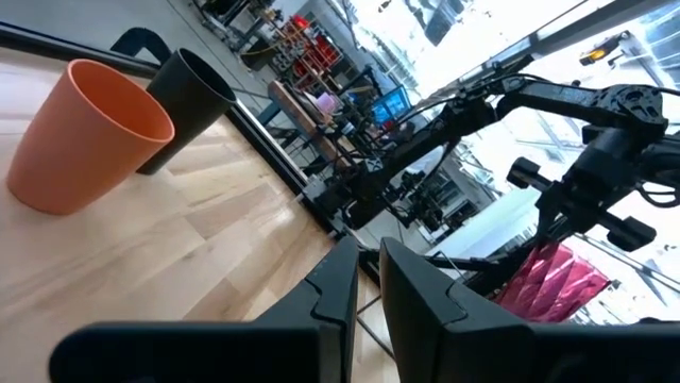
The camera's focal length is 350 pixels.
<question>If the gripper closed right now aiming at the orange cup at (100, 128), on which side of the gripper, from the camera's view, would the orange cup at (100, 128) be left behind, left or right?
a: left b: right</question>
<answer>a</answer>
<question>Within the frame, could more equal-width items be lined up side by side to the left of the mid-sized black plastic cup at (189, 89) than to its right?
a: yes b: no</question>
<answer>b</answer>
